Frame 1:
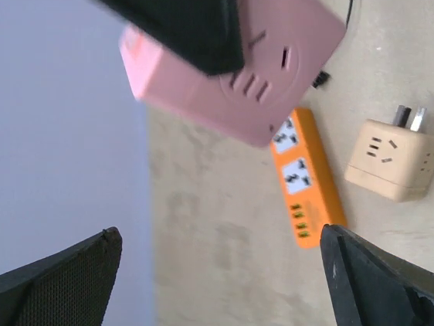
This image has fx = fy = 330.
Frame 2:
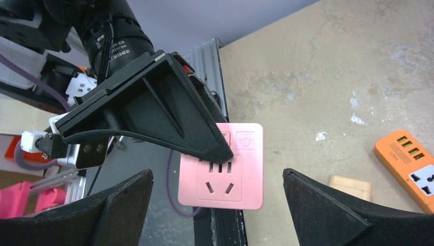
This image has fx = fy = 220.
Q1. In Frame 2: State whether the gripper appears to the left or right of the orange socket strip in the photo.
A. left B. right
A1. A

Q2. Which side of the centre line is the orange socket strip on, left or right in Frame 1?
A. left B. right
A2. B

